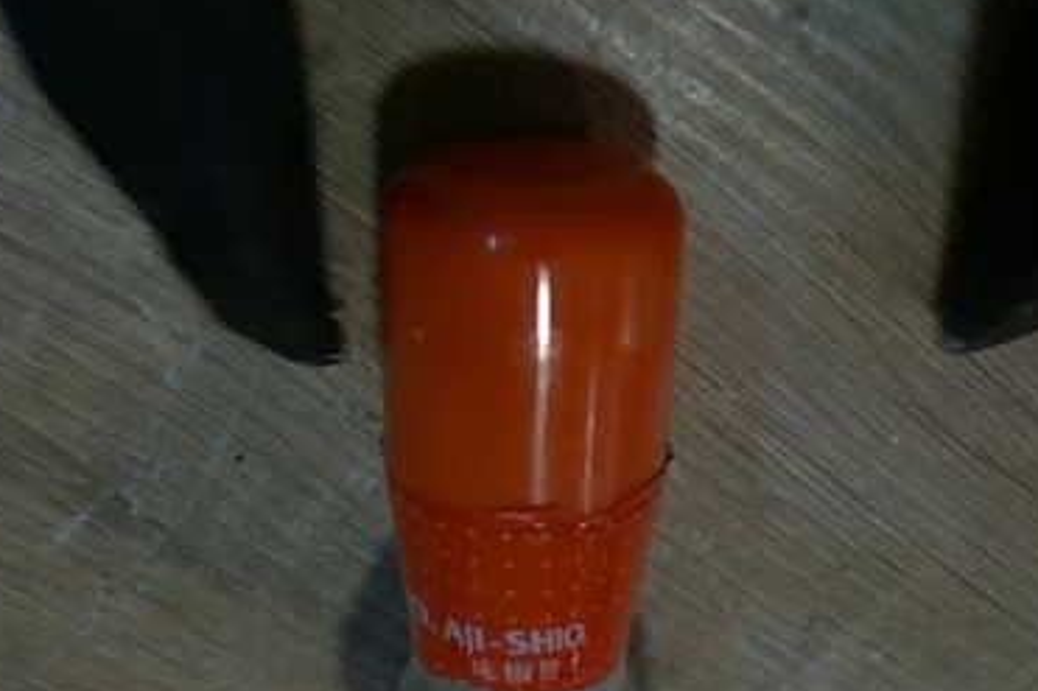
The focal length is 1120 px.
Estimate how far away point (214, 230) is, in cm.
8.0
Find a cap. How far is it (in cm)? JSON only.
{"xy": [535, 247], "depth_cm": 8.4}
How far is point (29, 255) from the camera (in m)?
0.10
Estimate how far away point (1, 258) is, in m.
0.10
